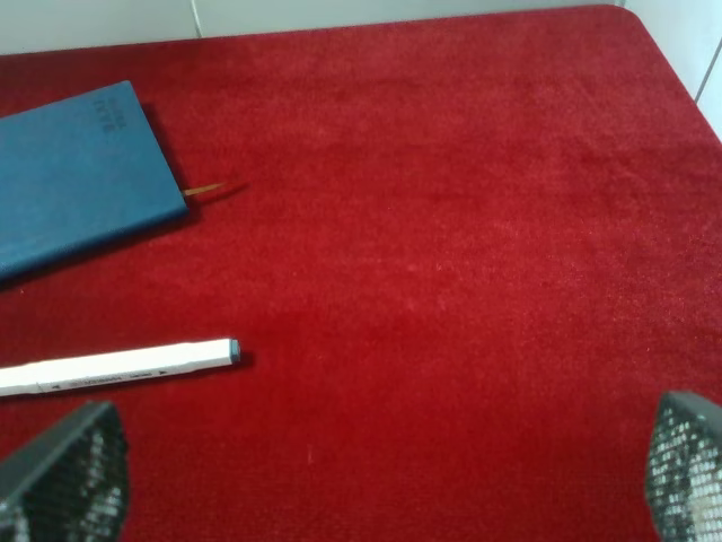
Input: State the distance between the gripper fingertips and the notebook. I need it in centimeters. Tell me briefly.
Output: Straight-line range from the fingertips to the notebook: 44.8cm.
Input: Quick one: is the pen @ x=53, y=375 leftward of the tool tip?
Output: yes
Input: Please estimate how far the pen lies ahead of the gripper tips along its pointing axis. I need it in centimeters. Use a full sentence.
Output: Only counting the approach direction, the pen is forward of the fingertip plane by 25.0cm.
